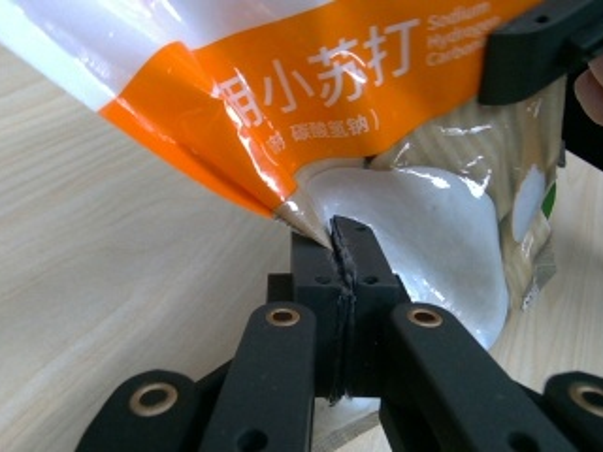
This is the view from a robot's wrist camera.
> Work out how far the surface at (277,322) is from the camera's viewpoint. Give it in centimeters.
Approx. 6.9 centimeters
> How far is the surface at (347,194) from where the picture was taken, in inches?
Approx. 3.8 inches
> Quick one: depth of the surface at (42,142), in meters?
Approx. 0.186 meters
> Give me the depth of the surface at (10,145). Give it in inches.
Approx. 7.0 inches
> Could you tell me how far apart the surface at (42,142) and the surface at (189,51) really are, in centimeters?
Approx. 15.3 centimeters
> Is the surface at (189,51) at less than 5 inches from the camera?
Yes
